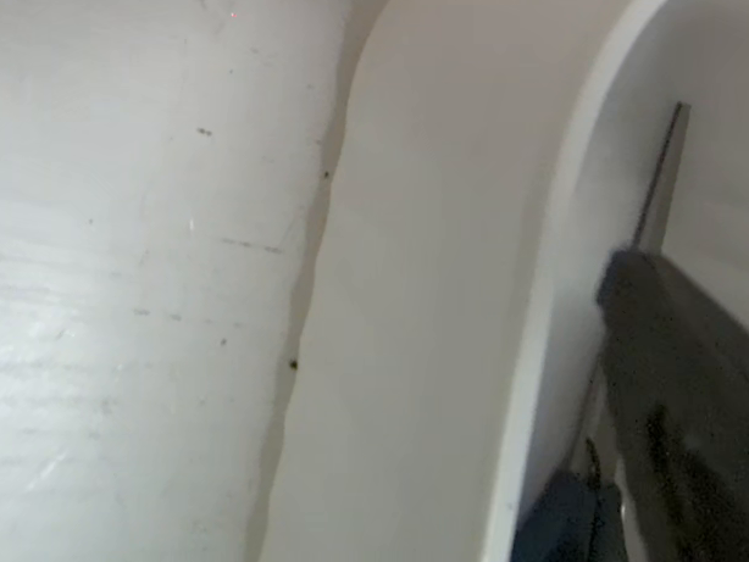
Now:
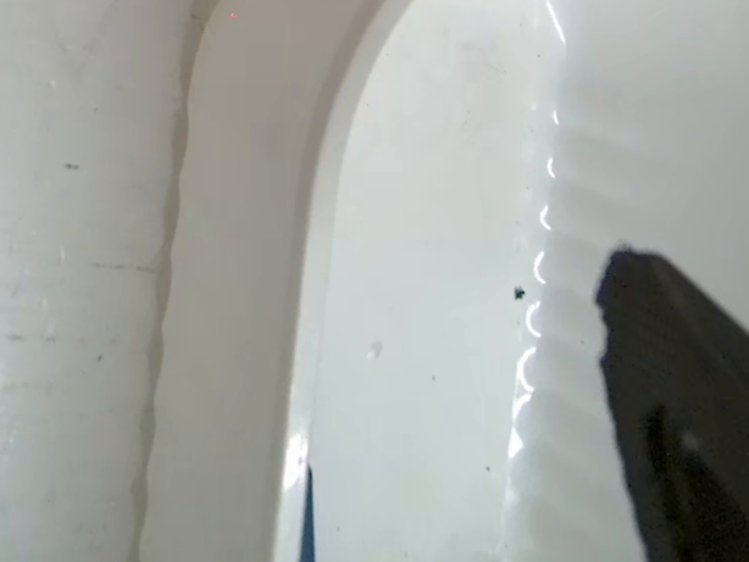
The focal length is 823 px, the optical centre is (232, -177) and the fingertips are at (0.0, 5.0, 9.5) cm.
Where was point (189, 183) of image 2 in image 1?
[346, 178]
